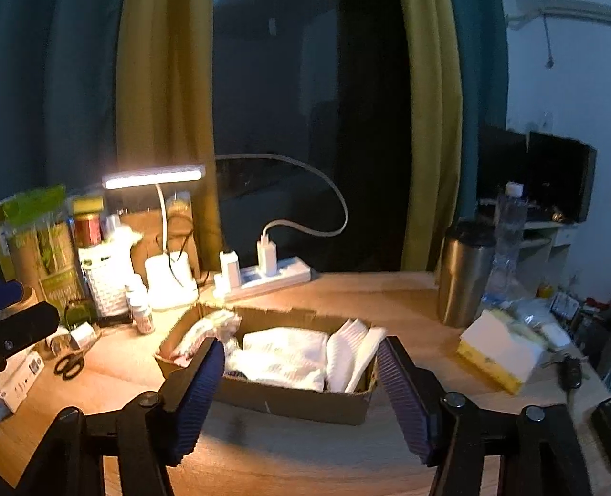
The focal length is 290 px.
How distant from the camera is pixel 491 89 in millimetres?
1130

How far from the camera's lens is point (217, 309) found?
0.410 metres

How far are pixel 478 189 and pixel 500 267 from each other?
1.004m

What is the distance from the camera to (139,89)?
0.507 metres

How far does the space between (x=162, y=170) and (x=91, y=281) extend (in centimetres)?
25.2

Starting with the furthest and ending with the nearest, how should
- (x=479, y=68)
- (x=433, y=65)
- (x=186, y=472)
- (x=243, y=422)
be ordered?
1. (x=479, y=68)
2. (x=433, y=65)
3. (x=243, y=422)
4. (x=186, y=472)

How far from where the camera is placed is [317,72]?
97.0 centimetres

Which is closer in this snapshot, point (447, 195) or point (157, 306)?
point (157, 306)

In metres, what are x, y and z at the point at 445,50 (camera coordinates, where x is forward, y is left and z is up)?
(0.754, -0.476, 0.682)

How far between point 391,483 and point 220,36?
3.743 ft

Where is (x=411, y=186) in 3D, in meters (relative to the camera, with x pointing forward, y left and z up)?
(0.951, -0.364, 0.215)

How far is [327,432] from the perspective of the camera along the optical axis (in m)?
0.281

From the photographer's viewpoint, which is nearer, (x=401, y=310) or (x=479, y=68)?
(x=401, y=310)

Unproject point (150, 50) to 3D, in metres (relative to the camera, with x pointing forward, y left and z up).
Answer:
(0.478, 0.339, 0.446)

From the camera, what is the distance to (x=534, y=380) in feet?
0.978

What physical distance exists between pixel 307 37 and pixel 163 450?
1218mm

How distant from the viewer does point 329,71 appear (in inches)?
38.44

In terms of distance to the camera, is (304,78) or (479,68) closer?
(304,78)

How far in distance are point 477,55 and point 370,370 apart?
1431 millimetres

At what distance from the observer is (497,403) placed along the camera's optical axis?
282 millimetres

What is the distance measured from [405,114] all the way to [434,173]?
289 mm

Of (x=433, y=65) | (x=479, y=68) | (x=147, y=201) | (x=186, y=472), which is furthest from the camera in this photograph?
(x=479, y=68)

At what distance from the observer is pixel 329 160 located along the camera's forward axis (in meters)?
1.008
